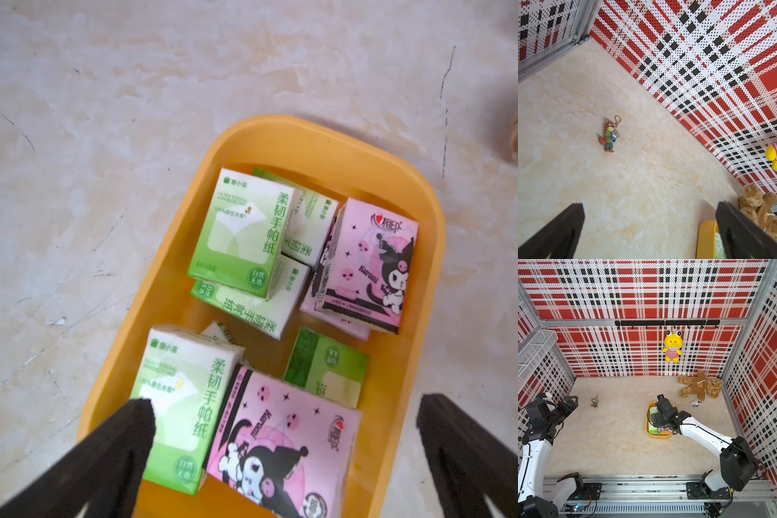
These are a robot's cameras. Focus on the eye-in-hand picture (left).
Prompt: Is the tissues seen at (x=238, y=232) positioned to the left or right of the gripper in this frame?
Response: left

Prompt: Does the yellow-orange box seen at (x=423, y=291) lie left or right of the jaws?
Response: right

Prompt: For the gripper to line up with the tissues seen at (x=238, y=232), what vertical move in the tool frame is needed (centimetres)?
Response: up 1.5

Prompt: How far must the end effector move forward until its tips are level with the tissues seen at (x=238, y=232) (centimetres)?
Response: 11.6

